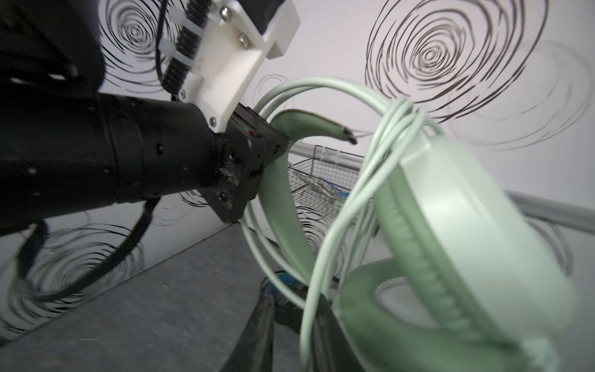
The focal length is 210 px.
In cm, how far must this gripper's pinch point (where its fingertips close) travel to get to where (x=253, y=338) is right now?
3.0

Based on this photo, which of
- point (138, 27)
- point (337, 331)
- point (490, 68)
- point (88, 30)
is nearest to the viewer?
point (337, 331)

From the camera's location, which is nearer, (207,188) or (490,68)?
(207,188)

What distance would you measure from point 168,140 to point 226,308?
2.040 ft

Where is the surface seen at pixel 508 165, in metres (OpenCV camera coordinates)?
(0.471, -0.039, 0.449)

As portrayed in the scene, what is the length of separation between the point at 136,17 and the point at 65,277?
714 mm

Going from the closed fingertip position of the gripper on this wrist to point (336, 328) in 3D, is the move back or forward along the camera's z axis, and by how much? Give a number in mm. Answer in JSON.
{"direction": "back", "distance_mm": 25}

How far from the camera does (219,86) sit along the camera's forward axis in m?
0.134

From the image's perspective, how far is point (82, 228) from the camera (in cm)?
59.7

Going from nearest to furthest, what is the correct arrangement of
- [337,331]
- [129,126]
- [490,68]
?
1. [337,331]
2. [129,126]
3. [490,68]

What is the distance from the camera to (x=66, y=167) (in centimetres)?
9.5

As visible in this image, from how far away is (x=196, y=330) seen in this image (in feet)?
1.807

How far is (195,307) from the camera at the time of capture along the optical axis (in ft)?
1.990

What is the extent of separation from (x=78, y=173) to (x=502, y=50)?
657 millimetres

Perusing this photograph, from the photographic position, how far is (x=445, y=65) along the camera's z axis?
46.8cm

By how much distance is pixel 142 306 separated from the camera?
1.949 feet

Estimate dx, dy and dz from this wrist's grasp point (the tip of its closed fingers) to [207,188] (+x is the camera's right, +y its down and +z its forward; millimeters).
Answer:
(-63, -48, 64)

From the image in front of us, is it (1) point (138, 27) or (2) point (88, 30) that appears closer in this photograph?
(2) point (88, 30)

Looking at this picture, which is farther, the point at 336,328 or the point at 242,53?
the point at 242,53

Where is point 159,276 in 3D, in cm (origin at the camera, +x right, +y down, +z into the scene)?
(-43.7, 28.3, 69.1)

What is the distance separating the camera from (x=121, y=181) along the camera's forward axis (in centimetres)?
11.2

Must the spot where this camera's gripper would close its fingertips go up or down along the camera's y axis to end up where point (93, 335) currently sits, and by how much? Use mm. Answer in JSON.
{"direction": "down", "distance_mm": 300}

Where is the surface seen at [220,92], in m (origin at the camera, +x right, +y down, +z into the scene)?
(-0.045, -0.055, 0.133)

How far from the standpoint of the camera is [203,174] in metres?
0.144

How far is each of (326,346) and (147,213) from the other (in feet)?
0.456

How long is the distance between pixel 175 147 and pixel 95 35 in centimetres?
5.6
